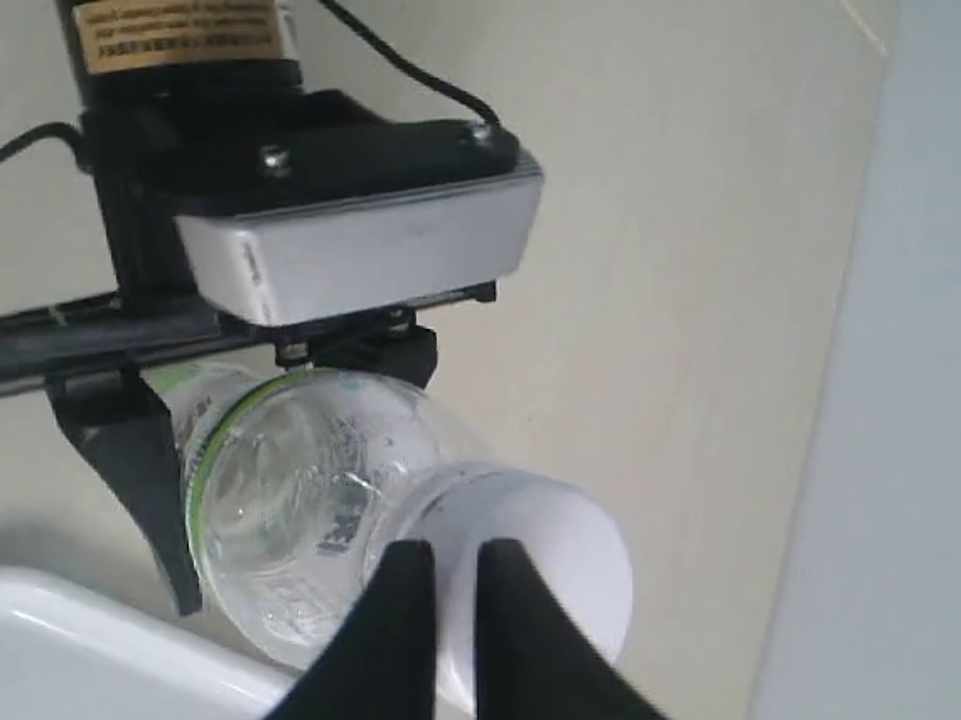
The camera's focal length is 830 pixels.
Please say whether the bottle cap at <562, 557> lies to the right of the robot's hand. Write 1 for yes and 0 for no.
1

